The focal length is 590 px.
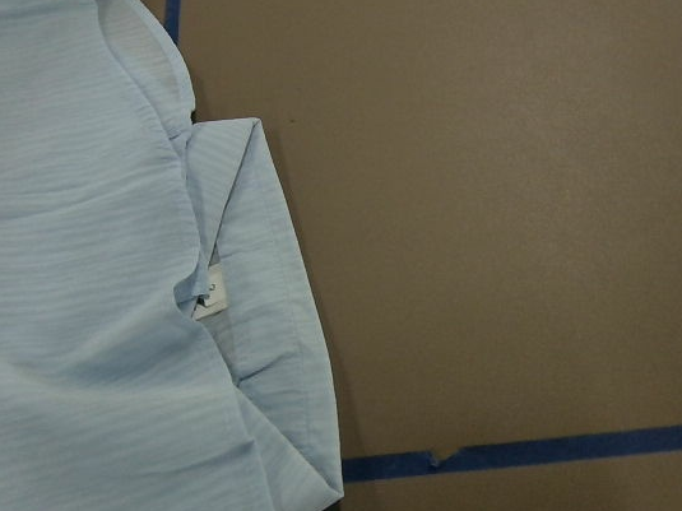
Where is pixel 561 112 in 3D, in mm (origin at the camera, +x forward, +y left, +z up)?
(303, -115, 74)

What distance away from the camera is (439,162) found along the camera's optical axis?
0.305 metres

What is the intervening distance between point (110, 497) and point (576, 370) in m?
0.213

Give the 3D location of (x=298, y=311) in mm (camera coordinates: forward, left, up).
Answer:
(283, 20, -27)

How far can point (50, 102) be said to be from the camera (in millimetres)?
367

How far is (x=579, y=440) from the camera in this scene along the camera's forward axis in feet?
0.794

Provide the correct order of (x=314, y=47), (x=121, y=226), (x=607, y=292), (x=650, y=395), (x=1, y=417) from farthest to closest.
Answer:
(x=314, y=47)
(x=121, y=226)
(x=1, y=417)
(x=607, y=292)
(x=650, y=395)

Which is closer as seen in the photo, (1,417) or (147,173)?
(1,417)

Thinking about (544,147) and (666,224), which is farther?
(544,147)

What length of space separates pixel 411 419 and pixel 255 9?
0.263 meters

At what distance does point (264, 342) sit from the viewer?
0.919ft

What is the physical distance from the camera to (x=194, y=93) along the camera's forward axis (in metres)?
0.350

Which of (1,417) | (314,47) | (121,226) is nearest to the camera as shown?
(1,417)

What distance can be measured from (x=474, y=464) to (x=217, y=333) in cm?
13.3

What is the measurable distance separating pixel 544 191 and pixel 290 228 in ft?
0.424

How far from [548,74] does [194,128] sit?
198 millimetres

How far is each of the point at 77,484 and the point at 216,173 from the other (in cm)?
16.5

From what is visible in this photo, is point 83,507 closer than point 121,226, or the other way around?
point 83,507

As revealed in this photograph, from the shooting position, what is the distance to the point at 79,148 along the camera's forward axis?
34.9 cm

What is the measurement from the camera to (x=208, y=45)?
1.191 feet

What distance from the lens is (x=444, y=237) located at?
288 millimetres

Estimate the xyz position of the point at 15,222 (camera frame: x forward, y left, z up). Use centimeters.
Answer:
(33.6, 18.1, 1.8)

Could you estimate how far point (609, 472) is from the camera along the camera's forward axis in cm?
23.5
